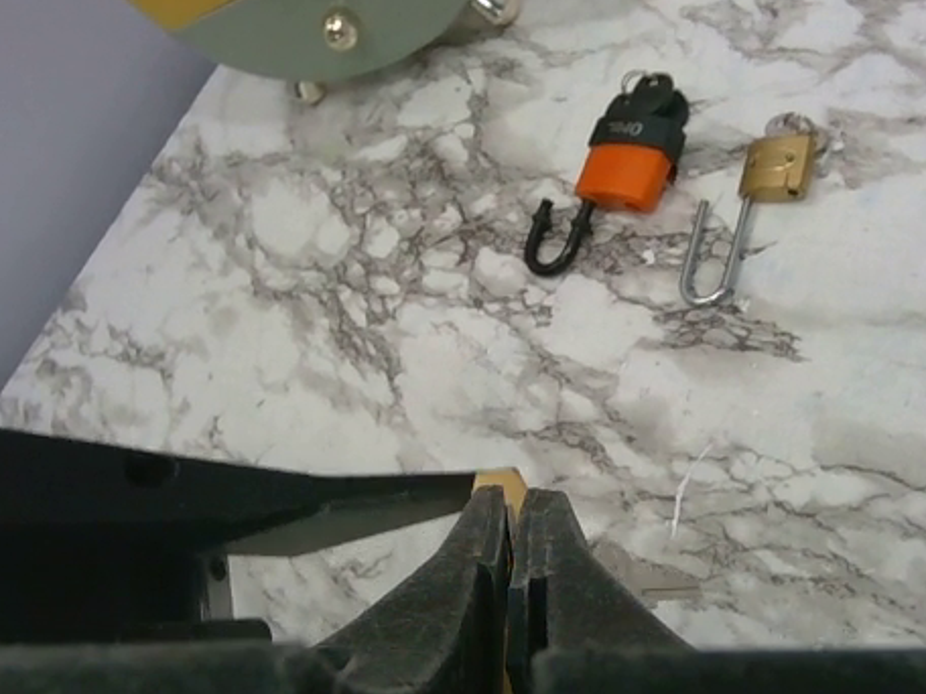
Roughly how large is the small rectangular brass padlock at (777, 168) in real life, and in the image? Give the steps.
Physical span: about 3.0 cm
Endpoints: (744, 168), (813, 168)
Span in pixels = 813 - 744 = 69 px
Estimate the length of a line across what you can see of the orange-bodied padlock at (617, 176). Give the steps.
Physical span: about 10.9 cm
Endpoints: (549, 275), (678, 90)
Span in pixels = sqrt((678 - 549)^2 + (275 - 90)^2) = 226 px
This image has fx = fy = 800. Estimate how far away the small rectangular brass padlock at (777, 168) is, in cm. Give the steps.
Distance = focal length * physical span / span in pixels = 800 * 3.0 / 69 = 34.8 cm
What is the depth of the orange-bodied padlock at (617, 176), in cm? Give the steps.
Distance = focal length * physical span / span in pixels = 800 * 10.9 / 226 = 38.6 cm
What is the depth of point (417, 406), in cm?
40.6
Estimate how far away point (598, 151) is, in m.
0.39
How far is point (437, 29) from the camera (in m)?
0.47
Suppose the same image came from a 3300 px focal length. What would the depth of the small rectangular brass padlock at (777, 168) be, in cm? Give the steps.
Distance = focal length * physical span / span in pixels = 3300 * 3.0 / 69 = 143.5 cm
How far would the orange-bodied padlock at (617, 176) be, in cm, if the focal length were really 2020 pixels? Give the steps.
Distance = focal length * physical span / span in pixels = 2020 * 10.9 / 226 = 97.4 cm
